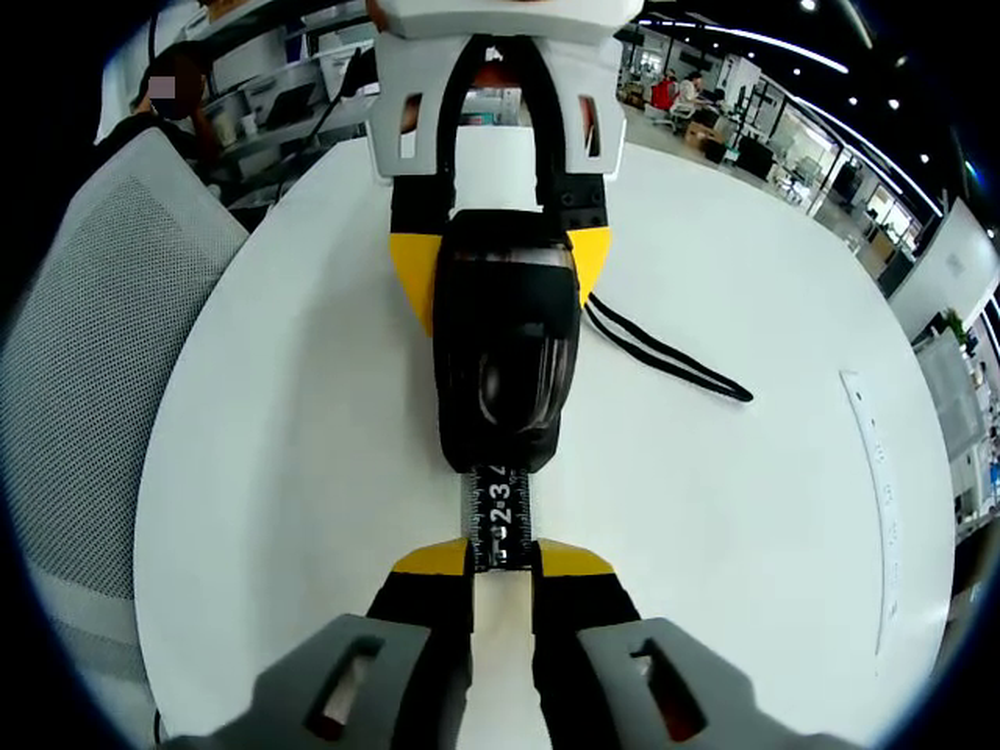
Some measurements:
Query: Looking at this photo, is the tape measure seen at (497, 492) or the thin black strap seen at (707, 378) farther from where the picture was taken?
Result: thin black strap
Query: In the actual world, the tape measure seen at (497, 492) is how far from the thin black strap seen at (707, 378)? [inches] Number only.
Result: 5.6
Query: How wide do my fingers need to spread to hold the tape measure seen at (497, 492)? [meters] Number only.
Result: 0.023
